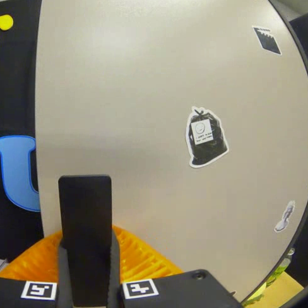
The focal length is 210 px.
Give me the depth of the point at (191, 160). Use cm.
20.4

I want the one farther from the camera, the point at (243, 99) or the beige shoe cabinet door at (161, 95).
point at (243, 99)

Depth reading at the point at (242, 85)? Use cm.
22.0

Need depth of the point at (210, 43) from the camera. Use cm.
20.5

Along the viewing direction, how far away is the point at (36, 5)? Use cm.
54.0

